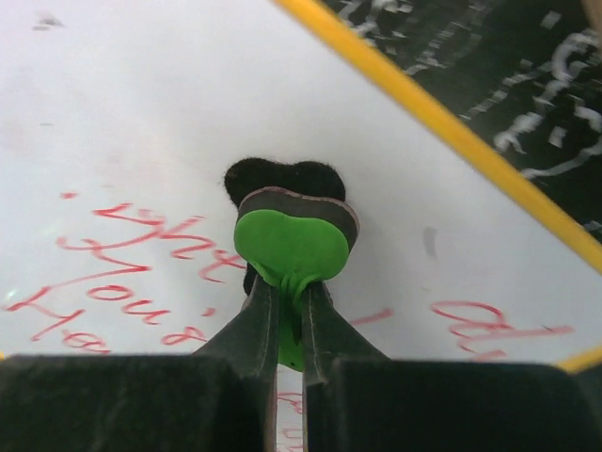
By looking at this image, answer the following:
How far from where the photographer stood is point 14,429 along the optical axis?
1.20 inches

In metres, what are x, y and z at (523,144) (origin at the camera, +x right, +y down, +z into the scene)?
(0.136, -0.050, 0.249)

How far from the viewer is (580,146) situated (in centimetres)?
24.2

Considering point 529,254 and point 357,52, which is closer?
point 357,52

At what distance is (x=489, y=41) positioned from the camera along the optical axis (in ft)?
0.820

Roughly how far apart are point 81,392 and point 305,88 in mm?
94

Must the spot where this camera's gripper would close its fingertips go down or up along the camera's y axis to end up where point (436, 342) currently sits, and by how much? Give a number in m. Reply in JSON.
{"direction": "down", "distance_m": 0.026}

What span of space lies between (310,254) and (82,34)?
0.298ft

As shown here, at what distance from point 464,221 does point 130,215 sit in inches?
4.64

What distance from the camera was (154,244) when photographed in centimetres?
16.0

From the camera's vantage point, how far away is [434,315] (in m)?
0.150

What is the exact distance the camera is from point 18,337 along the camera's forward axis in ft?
0.754

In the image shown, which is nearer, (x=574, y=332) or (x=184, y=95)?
(x=184, y=95)

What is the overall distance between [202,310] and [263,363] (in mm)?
114

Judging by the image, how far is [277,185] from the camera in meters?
0.126

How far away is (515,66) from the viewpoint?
0.248m

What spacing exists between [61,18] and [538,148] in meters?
0.250

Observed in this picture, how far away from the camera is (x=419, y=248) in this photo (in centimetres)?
13.3

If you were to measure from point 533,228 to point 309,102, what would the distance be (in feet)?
0.247

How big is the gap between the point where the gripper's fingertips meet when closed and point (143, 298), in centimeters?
7.2

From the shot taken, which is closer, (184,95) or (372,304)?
(184,95)

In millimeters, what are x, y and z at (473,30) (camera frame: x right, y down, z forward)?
(106, -120, 251)

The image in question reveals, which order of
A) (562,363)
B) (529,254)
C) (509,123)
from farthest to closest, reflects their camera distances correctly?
(509,123) > (562,363) > (529,254)

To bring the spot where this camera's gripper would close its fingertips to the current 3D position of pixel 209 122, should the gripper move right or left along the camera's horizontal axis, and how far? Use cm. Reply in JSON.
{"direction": "left", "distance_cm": 1.9}

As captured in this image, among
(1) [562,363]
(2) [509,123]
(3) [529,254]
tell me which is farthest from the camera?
(2) [509,123]

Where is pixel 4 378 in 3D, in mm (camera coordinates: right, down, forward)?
(-25, 13, 33)

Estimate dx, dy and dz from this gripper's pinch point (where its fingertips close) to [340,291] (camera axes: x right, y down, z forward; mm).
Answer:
(24, 6, 6)
